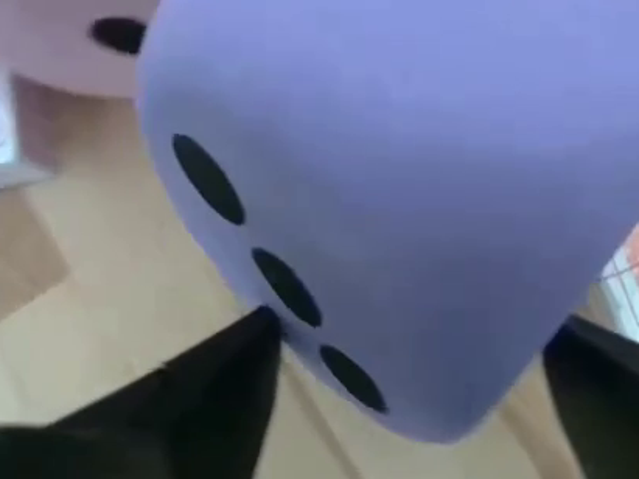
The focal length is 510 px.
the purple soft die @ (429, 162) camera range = 57 millimetres.
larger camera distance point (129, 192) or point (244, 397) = Point (129, 192).
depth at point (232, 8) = 65 millimetres.
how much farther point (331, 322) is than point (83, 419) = 25 millimetres.
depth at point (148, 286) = 163 millimetres.
